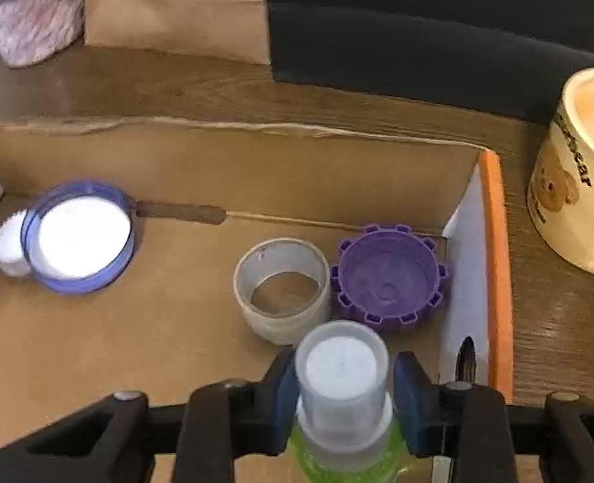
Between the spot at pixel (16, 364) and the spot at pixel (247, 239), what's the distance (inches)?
5.9
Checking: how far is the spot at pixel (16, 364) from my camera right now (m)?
0.236
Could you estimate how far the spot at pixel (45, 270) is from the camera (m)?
0.248
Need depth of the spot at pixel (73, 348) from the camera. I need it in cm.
24.0
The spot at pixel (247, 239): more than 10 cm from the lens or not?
Yes
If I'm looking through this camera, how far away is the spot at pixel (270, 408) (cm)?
9.9
